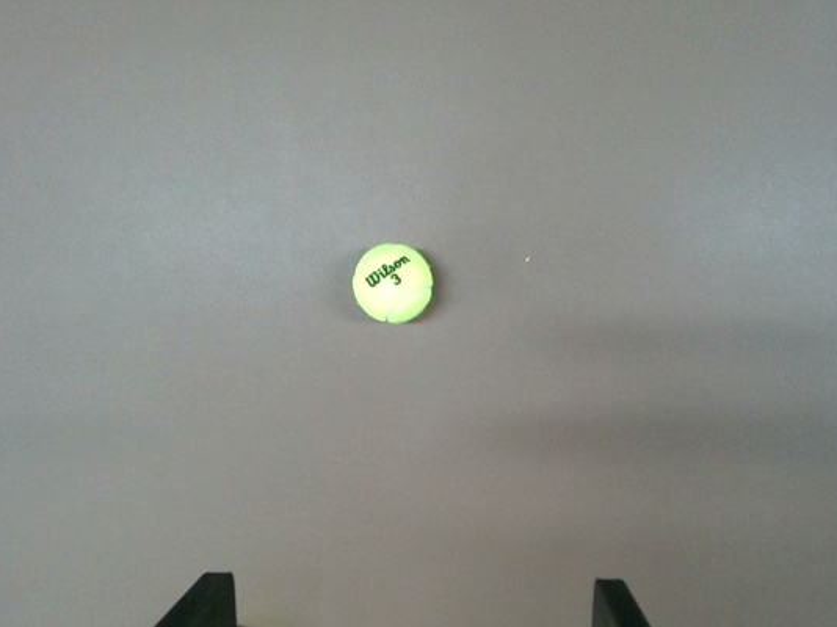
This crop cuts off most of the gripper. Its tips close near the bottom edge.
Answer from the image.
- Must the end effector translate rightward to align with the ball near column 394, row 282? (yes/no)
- No.
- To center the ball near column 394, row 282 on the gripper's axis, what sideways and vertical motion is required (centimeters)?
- 3.9 cm left, 11.4 cm up.
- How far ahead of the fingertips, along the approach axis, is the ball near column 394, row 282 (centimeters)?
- 34.7 cm.
